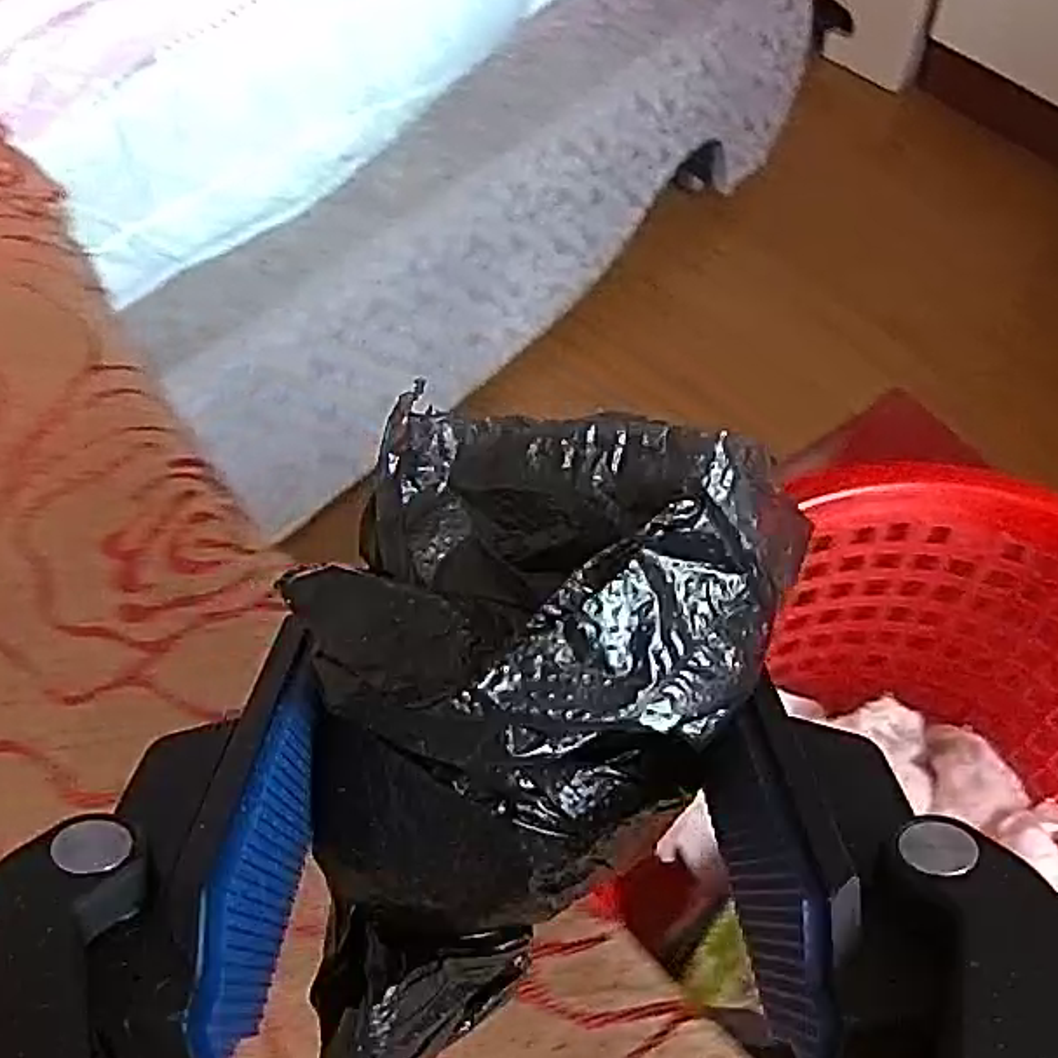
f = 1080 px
1. As a diptych made by cutting this image in two, which panel shows the part of the red basket at pixel x=975, y=596, left or right?
right
2. Which side of the image centre has room free of the red basket at pixel x=975, y=596, left or right?
left
